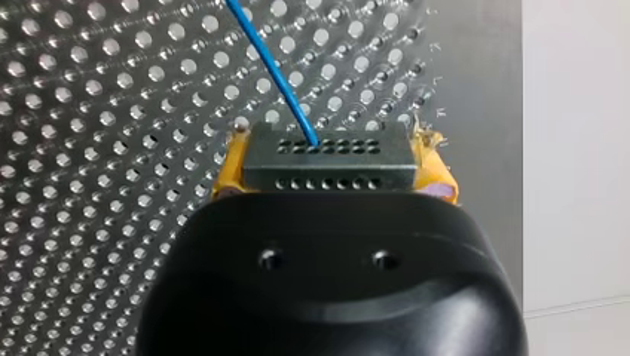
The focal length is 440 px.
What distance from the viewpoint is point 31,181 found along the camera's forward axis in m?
0.303

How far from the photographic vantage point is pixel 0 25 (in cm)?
25.4

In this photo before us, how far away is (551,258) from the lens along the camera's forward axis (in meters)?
1.206

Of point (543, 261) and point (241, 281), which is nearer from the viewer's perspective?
point (241, 281)

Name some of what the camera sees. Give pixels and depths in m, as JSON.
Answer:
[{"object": "perforated table", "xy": [89, 149], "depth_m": 0.292}]

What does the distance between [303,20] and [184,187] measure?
135 millimetres

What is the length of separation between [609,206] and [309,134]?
125.3cm

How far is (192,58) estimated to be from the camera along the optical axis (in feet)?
0.863

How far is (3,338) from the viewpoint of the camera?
1.205ft

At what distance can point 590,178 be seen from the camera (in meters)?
1.096

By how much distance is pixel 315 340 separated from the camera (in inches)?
2.55

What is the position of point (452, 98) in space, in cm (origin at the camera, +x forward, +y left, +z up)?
(27.4, -8.5, 5.2)

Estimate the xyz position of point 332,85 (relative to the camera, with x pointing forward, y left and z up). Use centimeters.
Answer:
(27.0, -1.1, 5.9)

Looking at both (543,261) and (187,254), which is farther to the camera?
(543,261)

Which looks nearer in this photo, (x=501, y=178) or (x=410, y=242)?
(x=410, y=242)

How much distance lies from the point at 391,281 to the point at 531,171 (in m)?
1.142

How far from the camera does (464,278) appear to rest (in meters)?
0.071

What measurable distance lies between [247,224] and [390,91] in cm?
20.8
